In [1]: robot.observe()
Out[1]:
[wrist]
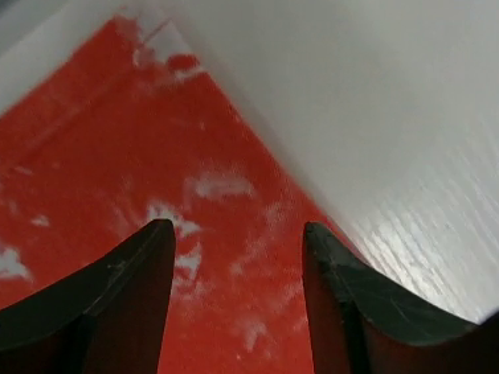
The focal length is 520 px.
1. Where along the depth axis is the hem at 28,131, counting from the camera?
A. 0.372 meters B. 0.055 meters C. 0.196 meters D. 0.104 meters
C
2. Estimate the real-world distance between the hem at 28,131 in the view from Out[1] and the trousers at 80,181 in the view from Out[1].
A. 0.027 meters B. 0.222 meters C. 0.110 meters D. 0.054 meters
A
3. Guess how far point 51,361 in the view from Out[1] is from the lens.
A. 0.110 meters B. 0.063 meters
B
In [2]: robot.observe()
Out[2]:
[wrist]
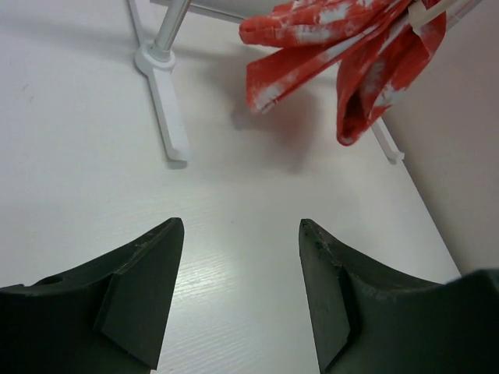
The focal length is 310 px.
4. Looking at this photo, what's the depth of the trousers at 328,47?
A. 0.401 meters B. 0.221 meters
A
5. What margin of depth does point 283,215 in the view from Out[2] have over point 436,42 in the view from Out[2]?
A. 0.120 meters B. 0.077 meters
A
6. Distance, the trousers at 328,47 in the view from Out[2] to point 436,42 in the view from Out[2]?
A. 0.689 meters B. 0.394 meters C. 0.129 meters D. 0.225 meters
C
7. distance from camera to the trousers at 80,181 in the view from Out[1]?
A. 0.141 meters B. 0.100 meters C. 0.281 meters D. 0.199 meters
D
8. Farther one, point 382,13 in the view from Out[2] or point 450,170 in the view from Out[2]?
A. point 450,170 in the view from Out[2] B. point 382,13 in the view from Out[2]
A
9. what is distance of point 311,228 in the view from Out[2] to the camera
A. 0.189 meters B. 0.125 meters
B
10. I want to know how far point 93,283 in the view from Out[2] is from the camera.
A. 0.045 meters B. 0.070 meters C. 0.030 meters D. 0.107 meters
B
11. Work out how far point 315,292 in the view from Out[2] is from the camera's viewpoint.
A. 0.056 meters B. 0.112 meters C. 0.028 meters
B
